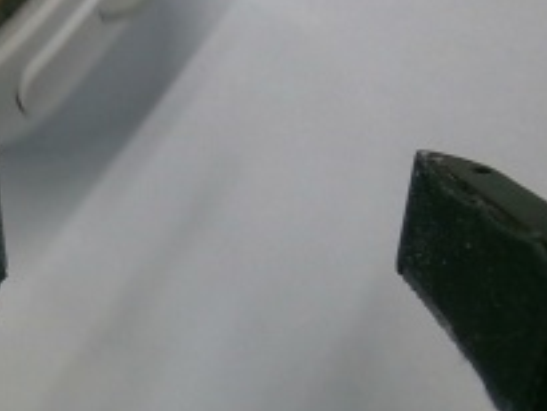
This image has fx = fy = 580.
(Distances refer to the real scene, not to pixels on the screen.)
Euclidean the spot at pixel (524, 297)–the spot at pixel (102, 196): 13.5 cm
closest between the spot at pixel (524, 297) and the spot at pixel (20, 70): the spot at pixel (524, 297)
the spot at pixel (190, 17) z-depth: 21.0 cm
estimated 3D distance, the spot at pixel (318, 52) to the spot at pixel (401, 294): 8.9 cm
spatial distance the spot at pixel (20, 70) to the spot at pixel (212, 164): 7.4 cm
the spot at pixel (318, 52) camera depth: 21.4 cm
